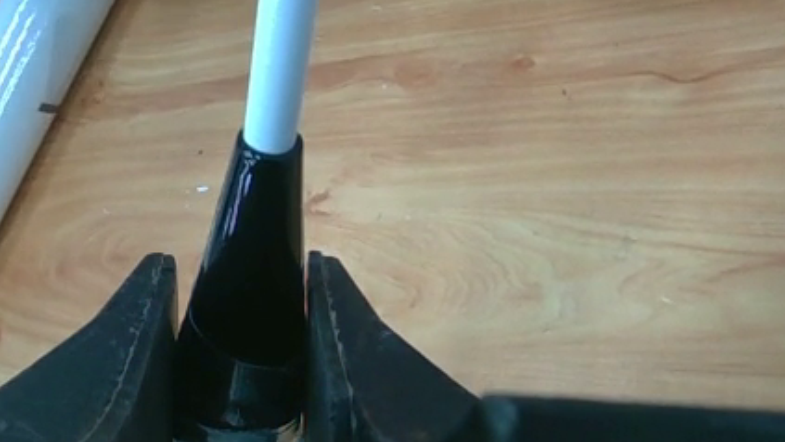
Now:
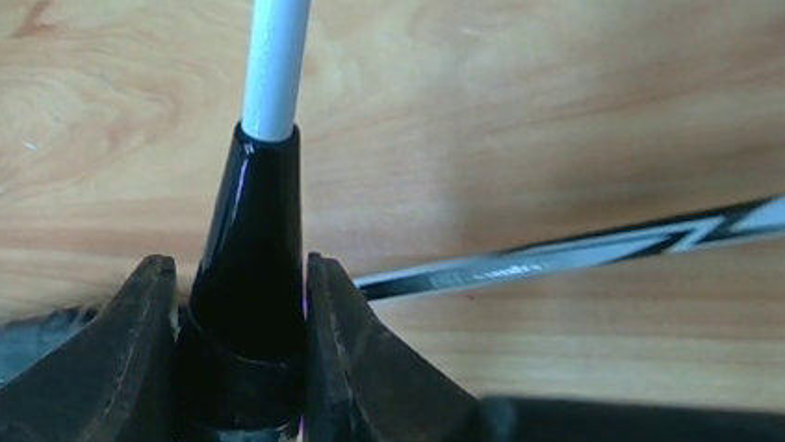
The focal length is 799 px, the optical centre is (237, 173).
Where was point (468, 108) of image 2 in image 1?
[654, 350]
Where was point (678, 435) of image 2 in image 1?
on the gripper
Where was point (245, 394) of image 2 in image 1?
moved
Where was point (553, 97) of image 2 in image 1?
[720, 357]
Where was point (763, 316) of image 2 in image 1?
out of view
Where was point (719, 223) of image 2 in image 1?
out of view
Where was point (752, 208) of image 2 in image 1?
out of view
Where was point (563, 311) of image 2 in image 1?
out of view
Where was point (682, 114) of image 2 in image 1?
out of view
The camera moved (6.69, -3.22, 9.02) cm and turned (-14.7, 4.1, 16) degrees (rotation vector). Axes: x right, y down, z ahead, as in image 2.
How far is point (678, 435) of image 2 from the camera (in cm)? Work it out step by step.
In image 1: it moves with the camera, so can't triangulate
Depth by eye ≈ 3.3 cm
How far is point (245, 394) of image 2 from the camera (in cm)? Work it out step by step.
In image 1: it moved, so can't triangulate
Depth by eye ≈ 12.2 cm
